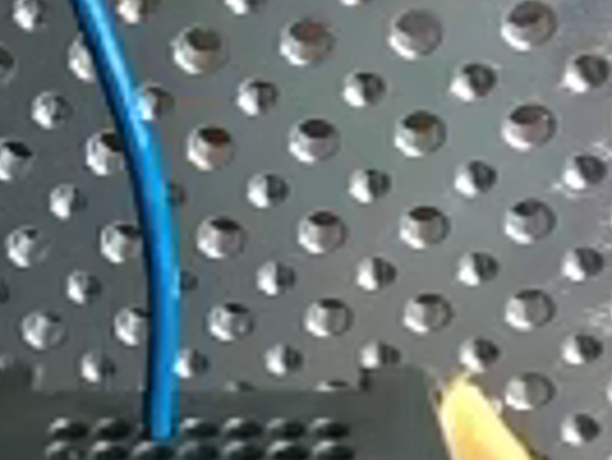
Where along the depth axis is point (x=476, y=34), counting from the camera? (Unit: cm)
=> 25.7
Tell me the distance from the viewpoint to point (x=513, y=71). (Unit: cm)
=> 26.0
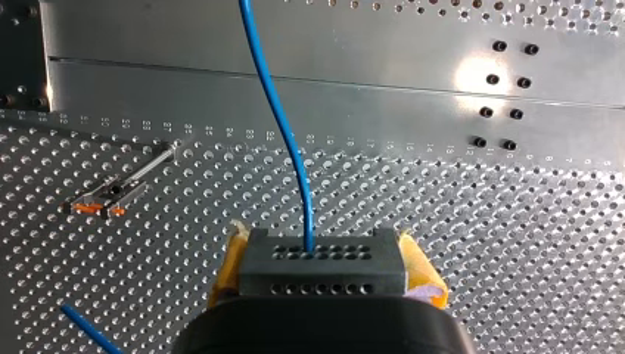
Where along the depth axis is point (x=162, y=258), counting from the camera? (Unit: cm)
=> 47.8
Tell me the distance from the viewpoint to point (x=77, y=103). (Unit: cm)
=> 42.6
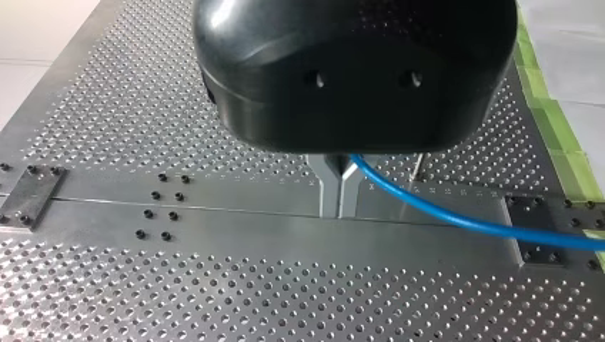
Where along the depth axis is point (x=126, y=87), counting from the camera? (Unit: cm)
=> 69.8
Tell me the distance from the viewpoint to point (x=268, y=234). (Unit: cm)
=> 52.1
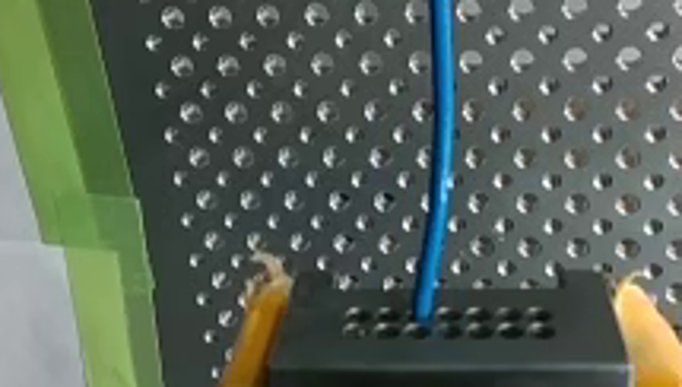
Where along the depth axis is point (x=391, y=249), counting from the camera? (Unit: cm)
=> 41.0
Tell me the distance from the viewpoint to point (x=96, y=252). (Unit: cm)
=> 45.0
